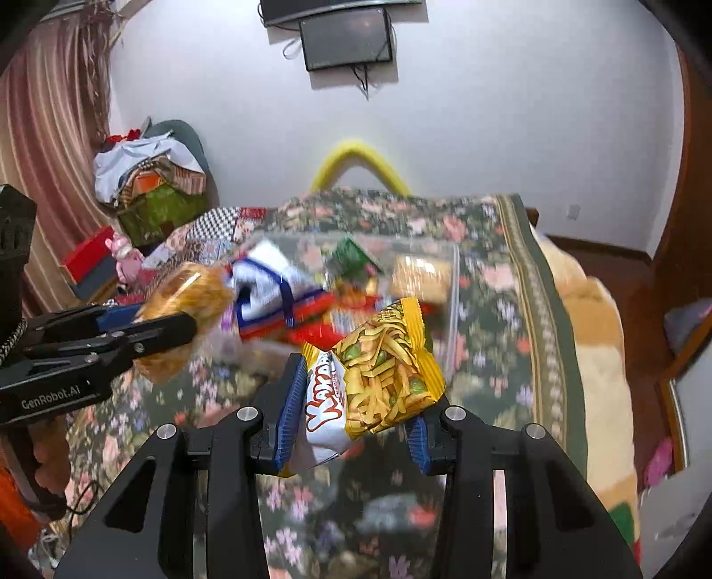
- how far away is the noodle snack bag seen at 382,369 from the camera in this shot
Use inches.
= 3
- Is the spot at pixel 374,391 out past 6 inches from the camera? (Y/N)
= N
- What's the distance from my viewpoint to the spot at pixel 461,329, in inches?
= 11
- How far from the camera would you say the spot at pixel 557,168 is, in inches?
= 40
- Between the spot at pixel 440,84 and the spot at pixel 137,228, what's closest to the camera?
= spot at pixel 440,84
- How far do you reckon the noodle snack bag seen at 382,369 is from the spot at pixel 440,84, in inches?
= 53
